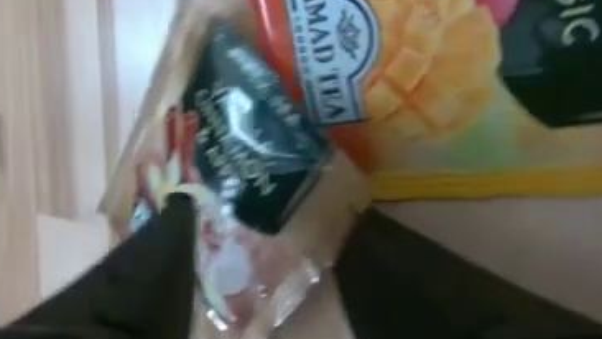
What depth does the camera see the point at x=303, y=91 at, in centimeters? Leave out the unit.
9.7

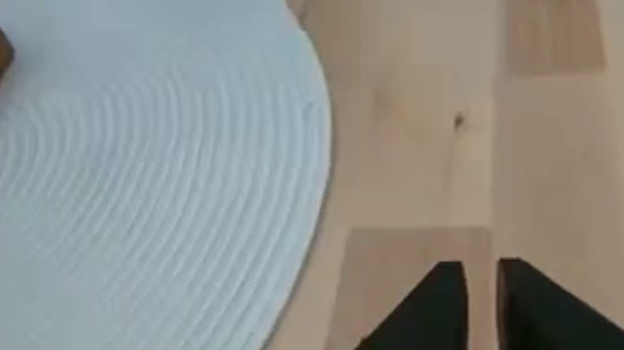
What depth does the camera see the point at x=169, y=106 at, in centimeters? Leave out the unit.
29.6

